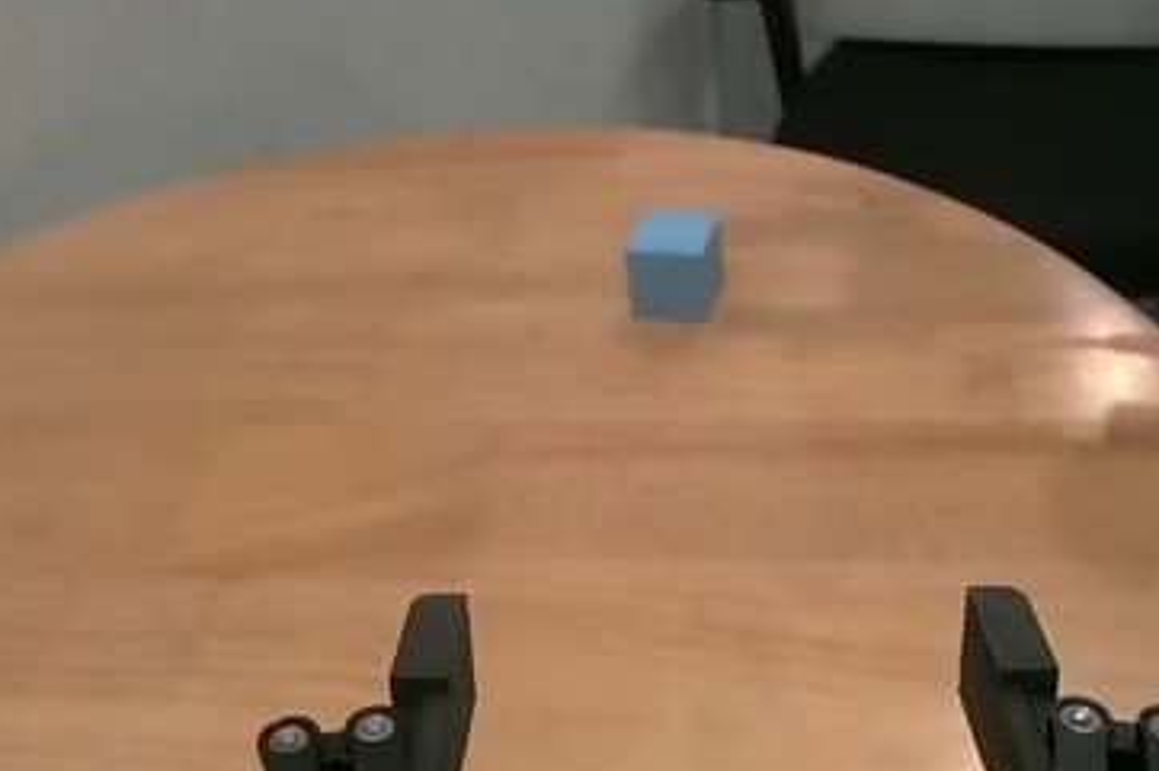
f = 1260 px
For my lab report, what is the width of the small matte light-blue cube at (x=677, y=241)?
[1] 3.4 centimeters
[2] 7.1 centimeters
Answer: [1]
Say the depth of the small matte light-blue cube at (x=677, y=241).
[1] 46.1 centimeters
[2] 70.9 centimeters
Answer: [1]
